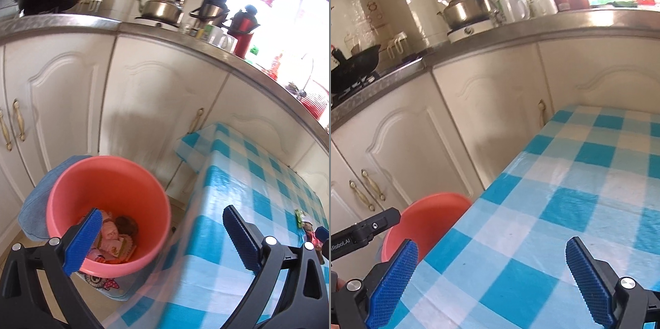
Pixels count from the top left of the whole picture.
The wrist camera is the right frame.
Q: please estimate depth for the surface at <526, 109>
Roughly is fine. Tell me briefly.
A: About 0.56 m.
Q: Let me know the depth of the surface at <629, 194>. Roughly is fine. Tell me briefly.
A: Looks like 0.21 m.
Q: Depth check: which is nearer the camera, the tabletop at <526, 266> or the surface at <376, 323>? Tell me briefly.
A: The surface at <376, 323>, it seems.
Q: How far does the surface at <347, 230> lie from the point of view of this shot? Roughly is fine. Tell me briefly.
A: 0.14 m or so.
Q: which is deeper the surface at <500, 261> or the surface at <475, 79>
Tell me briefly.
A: The surface at <475, 79> is further.
